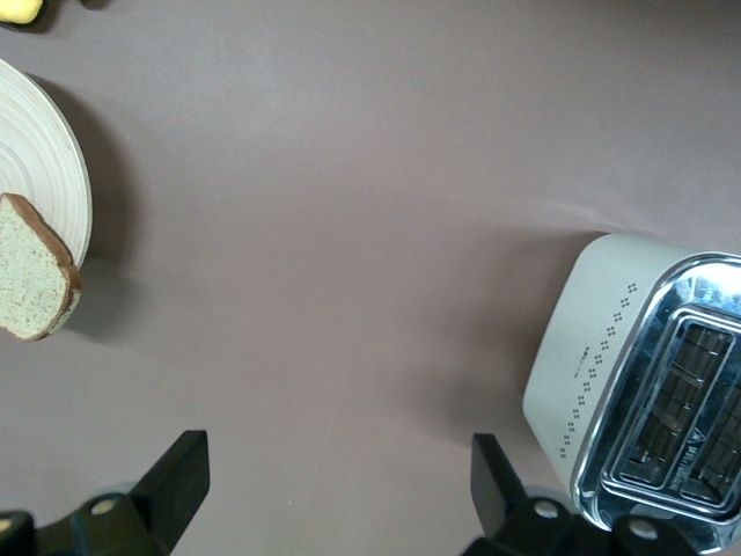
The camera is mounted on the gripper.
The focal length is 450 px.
How far should you strafe to line up with the toaster at column 631, row 404? [m] Answer in a sentence.
The side offset from the fingertips to the toaster at column 631, row 404 works out to 0.218 meters to the right.
Quick check: fingertips to the toaster at column 631, row 404, along the approach axis, how far? [m] Answer in a sentence.
Looking down the gripper's axis, the fingertips are behind the toaster at column 631, row 404 by 0.182 meters.
